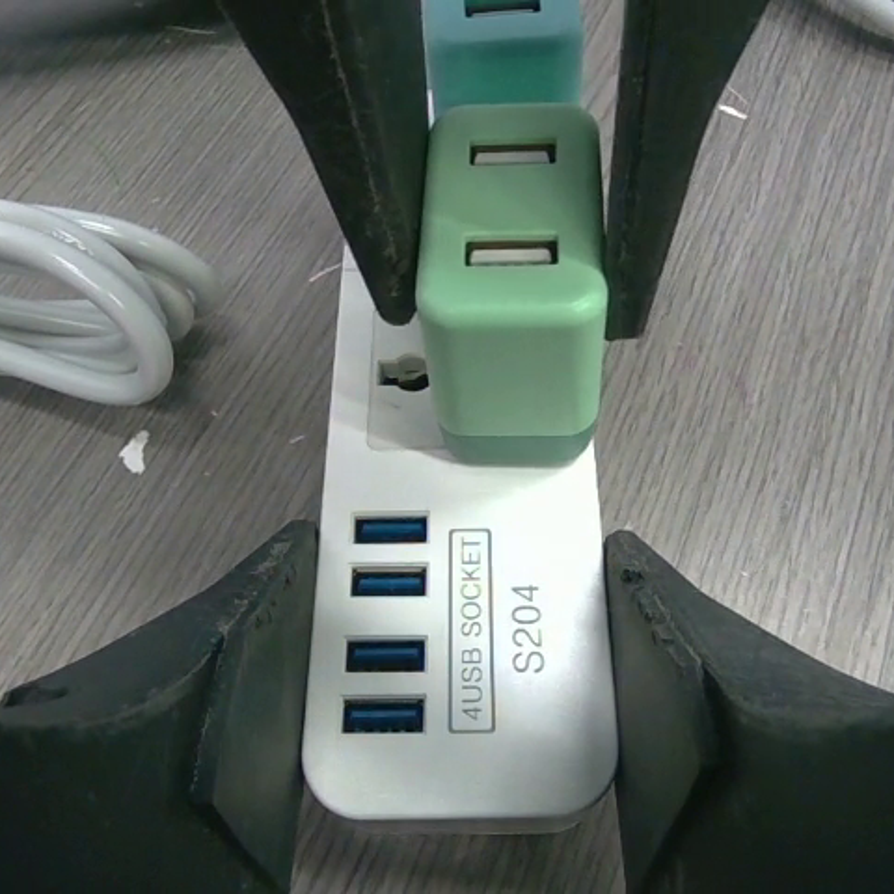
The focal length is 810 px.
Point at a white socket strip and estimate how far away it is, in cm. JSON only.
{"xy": [477, 745], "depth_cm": 12.1}
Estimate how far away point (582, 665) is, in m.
0.13
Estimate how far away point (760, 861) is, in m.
0.07
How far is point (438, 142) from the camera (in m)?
0.12
